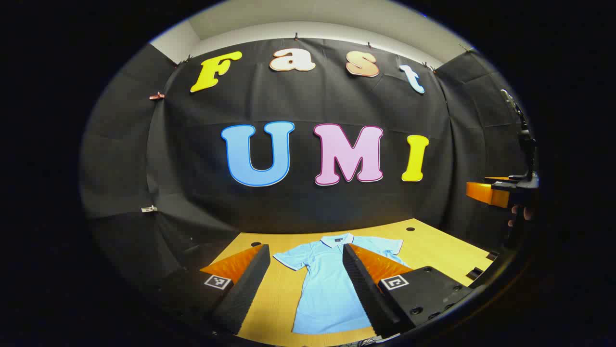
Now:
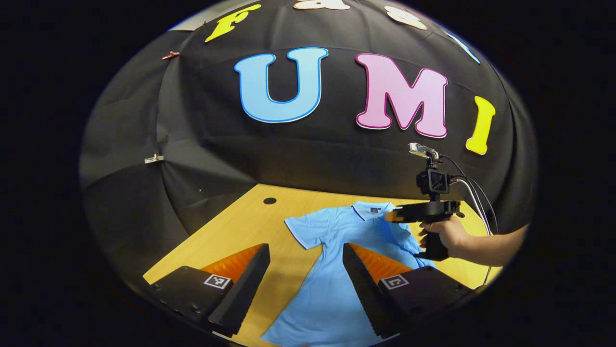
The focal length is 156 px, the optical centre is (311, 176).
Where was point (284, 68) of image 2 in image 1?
[262, 140]
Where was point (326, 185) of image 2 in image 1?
[296, 228]
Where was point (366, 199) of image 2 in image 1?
[330, 234]
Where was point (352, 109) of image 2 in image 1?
[312, 171]
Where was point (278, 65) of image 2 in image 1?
[257, 137]
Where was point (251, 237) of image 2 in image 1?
hidden
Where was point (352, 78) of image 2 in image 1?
[311, 146]
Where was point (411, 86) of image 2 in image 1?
[352, 146]
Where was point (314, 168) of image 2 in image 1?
[286, 216]
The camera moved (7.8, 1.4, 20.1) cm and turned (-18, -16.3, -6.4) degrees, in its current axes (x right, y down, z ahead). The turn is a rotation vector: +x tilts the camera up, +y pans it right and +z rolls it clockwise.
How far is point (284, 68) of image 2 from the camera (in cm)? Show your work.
In image 1: (262, 140)
Lens distortion: too large to triangulate
Depth ≈ 38.3 cm
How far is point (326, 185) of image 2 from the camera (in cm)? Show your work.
In image 1: (296, 228)
Lens distortion: too large to triangulate
Depth ≈ 64.2 cm
